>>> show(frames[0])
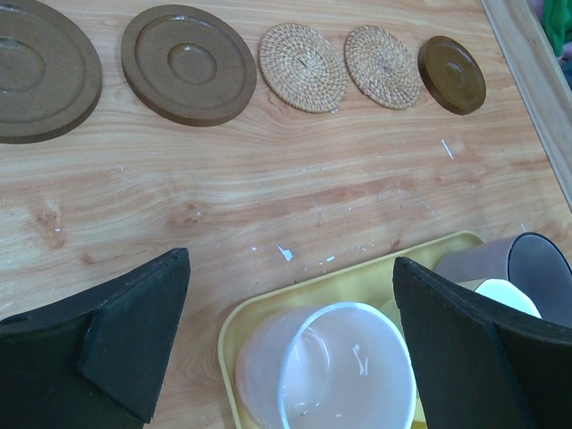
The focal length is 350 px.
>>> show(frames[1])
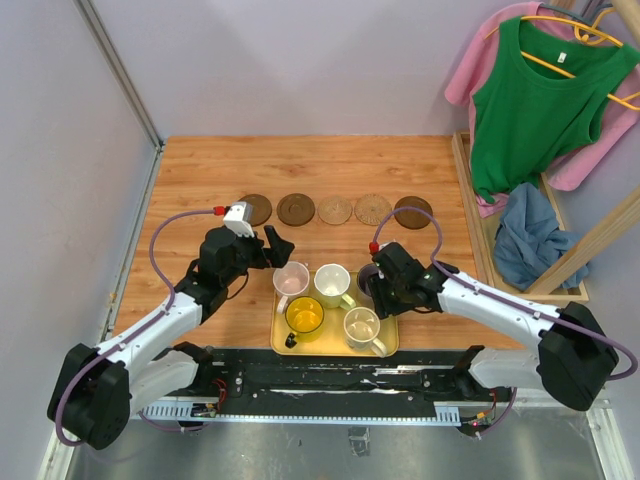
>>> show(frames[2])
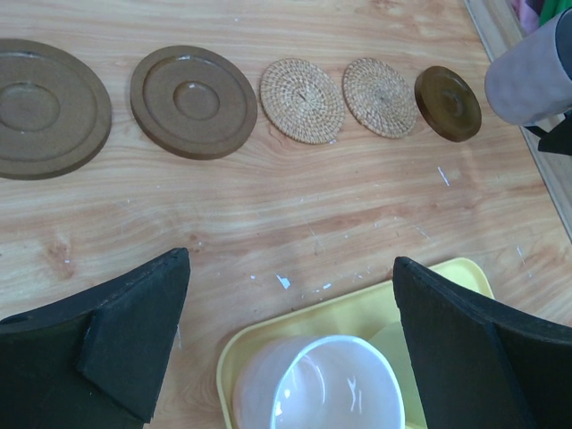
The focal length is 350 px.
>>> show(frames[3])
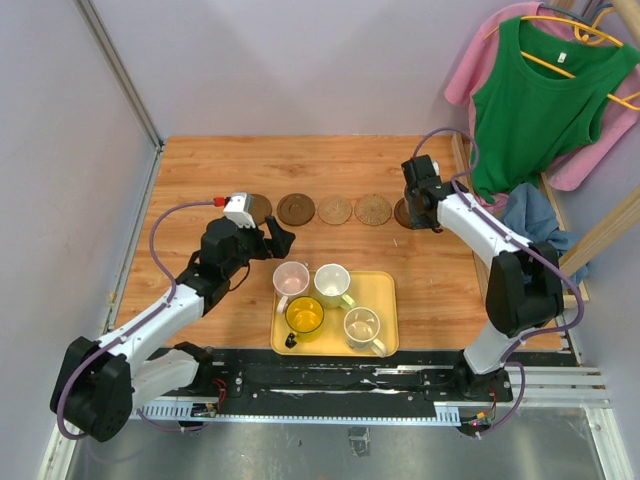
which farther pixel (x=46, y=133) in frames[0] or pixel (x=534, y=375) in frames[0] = pixel (x=46, y=133) in frames[0]
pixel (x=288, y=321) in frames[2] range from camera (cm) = 28.6
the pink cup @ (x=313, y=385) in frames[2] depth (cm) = 27.0
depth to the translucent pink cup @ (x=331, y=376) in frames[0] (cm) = 25.8
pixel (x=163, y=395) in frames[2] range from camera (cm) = 23.8
